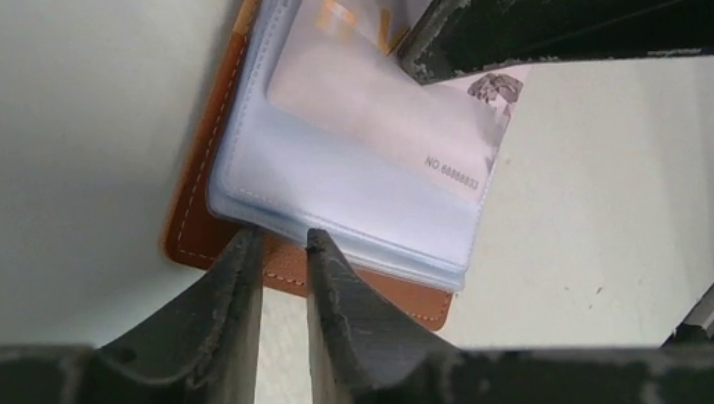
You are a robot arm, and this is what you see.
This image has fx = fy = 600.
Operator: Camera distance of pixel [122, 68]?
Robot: approx. 0.129 metres
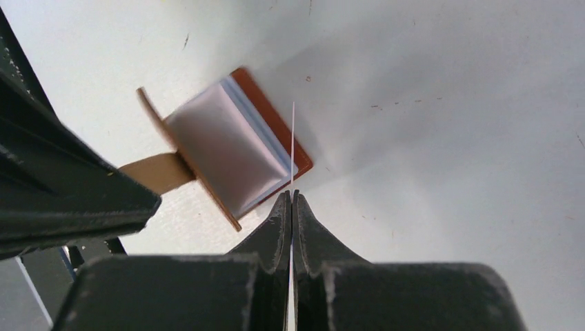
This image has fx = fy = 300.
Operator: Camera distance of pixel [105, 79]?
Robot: approx. 0.286 metres
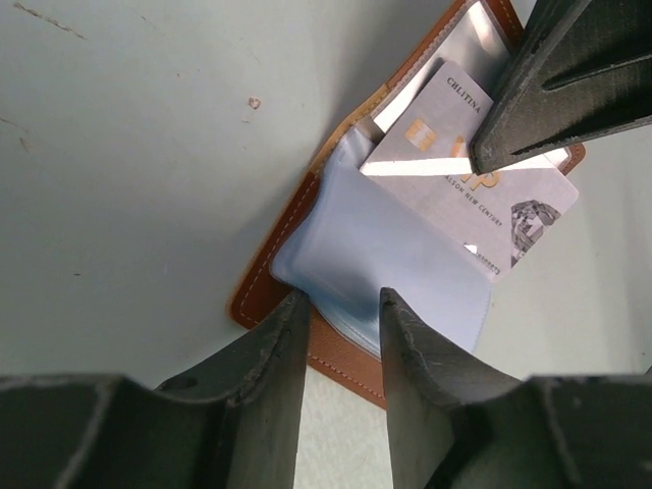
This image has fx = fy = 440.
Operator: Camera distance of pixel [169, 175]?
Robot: approx. 0.132 metres
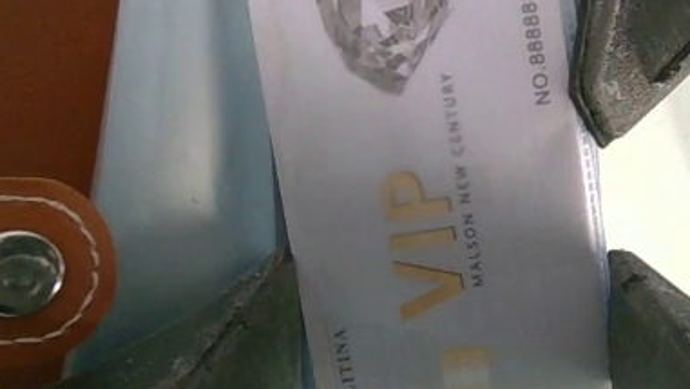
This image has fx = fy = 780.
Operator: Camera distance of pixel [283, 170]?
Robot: approx. 0.140 metres
